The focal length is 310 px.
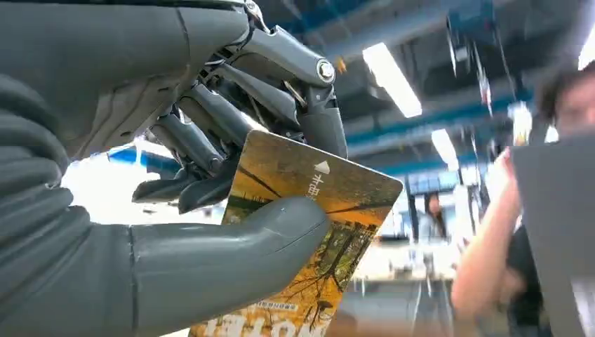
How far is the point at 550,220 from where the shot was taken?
19.5 centimetres

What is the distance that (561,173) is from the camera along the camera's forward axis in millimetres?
196

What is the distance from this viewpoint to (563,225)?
0.19 metres

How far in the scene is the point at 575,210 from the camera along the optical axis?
0.621 ft

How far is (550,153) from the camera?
0.661ft
